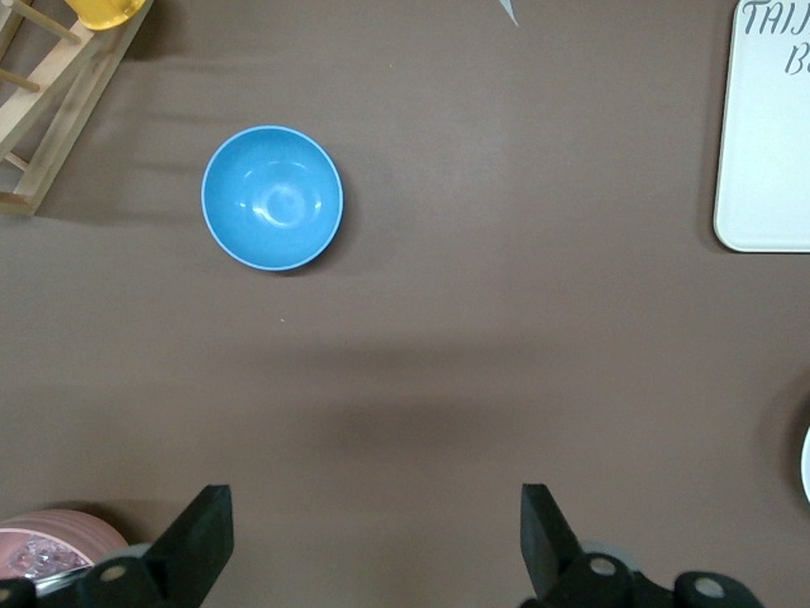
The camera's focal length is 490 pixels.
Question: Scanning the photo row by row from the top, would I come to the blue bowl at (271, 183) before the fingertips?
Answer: yes

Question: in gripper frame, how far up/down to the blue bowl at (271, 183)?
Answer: up: 0.161m

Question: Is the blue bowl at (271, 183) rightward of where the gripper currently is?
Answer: no

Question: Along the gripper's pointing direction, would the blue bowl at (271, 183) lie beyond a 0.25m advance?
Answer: yes

